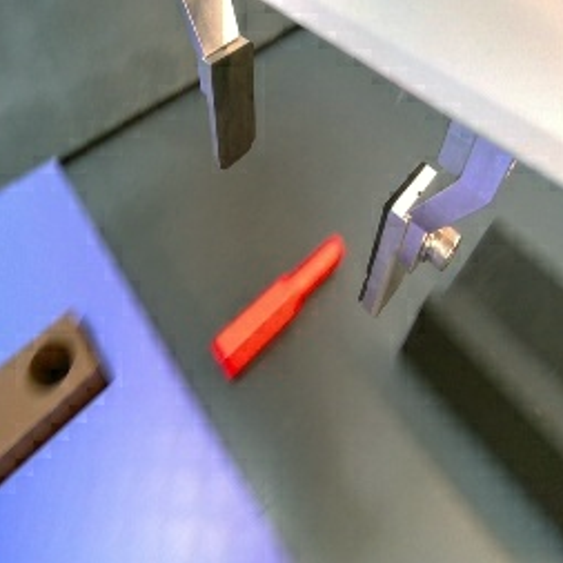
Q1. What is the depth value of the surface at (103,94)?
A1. 0.303 m

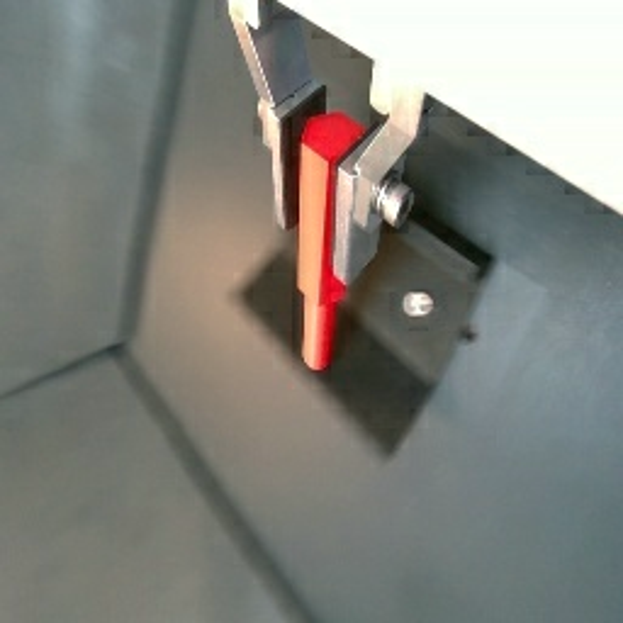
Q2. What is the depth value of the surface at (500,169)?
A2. 0.181 m

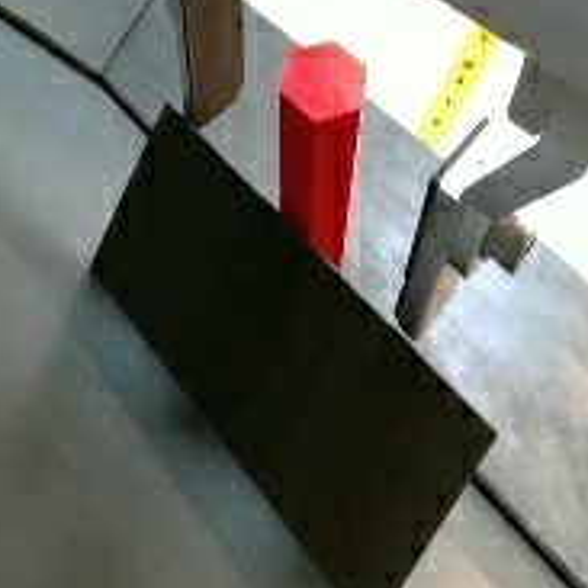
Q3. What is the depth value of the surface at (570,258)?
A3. 0.496 m

